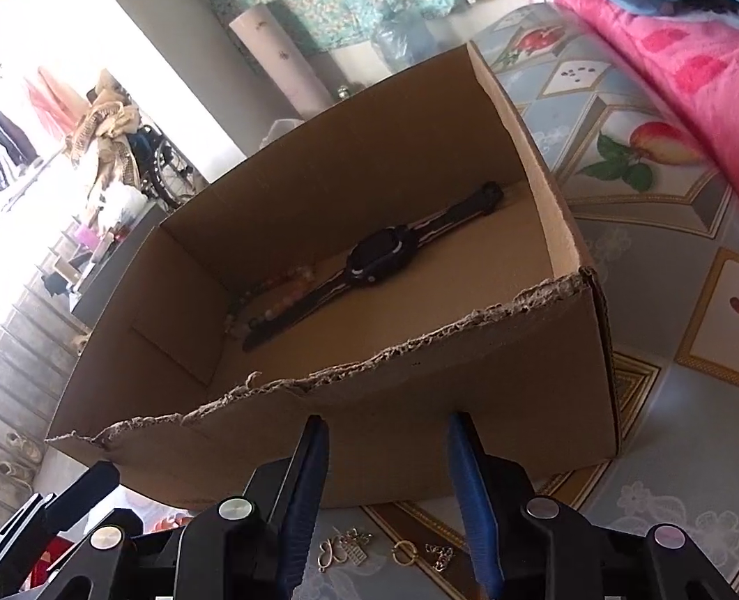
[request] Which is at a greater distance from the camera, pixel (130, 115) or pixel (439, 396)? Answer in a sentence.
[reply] I'd go with pixel (130, 115).
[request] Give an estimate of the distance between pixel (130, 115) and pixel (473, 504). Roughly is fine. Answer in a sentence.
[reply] It's about 86 inches.
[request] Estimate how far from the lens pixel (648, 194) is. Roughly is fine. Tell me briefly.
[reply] Approximately 7 inches.
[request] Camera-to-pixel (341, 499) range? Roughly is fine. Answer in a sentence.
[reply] It's roughly 7 inches from the lens.
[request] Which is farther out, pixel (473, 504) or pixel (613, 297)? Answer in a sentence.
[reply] That's pixel (613, 297).
